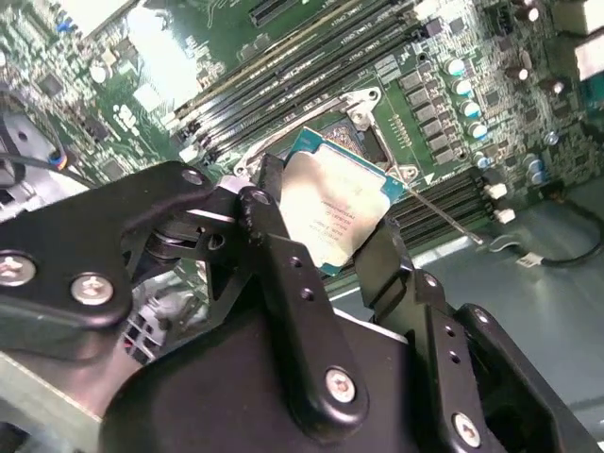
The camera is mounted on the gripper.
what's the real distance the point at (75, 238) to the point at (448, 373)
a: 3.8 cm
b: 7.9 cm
b
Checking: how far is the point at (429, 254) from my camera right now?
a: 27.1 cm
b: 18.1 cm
a
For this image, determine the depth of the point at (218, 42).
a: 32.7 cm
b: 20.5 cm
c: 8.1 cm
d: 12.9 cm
b
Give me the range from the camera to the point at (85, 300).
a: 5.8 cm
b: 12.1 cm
a
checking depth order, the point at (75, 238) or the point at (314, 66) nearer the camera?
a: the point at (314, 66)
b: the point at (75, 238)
b
